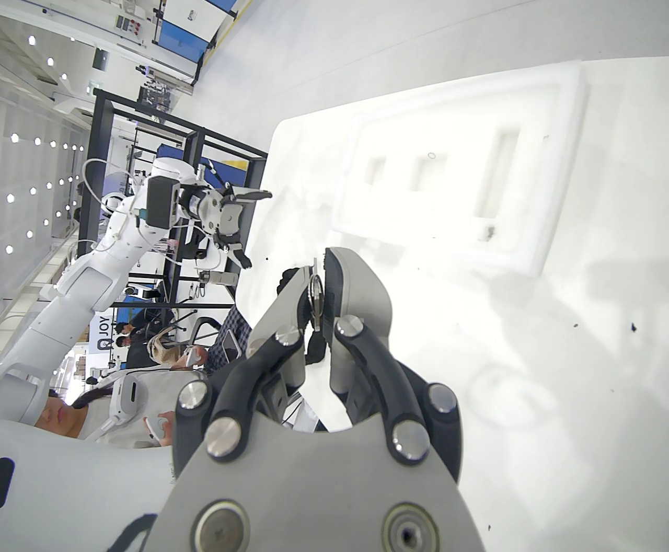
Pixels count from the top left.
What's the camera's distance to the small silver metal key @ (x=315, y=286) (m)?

The depth is 0.11m.

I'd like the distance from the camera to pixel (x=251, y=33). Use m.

2.84m from the camera.

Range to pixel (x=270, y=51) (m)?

The depth is 2.29m.

